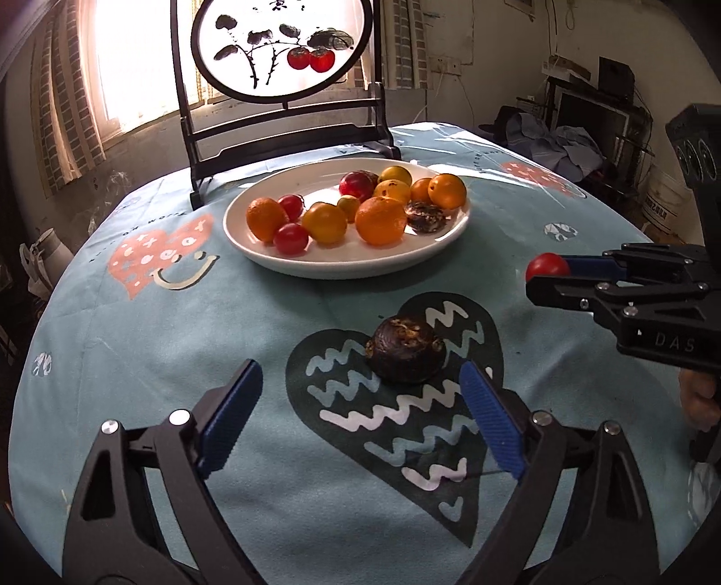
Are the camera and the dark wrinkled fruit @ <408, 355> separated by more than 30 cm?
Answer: no
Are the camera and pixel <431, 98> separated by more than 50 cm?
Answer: yes
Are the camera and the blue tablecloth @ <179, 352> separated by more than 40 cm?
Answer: no
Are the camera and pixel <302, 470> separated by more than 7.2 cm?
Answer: yes
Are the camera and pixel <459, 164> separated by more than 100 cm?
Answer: no
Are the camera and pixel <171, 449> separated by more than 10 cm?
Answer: no
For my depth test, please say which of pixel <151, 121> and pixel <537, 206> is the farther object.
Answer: Pixel <151, 121> is more distant.
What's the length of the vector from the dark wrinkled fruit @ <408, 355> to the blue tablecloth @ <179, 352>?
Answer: approx 16.4 cm
